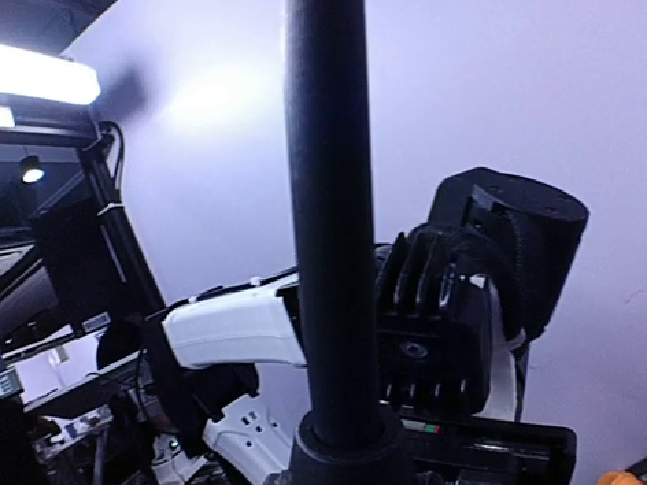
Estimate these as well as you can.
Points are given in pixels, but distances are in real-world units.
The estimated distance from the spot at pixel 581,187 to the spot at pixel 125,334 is twenty-nine inches.
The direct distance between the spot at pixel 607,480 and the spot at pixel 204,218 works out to twenty-four inches.
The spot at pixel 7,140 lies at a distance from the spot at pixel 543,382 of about twenty-eight inches.
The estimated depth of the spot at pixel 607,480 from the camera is sixteen inches.
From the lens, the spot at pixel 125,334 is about thirty inches away.
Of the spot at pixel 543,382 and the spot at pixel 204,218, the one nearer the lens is the spot at pixel 543,382.
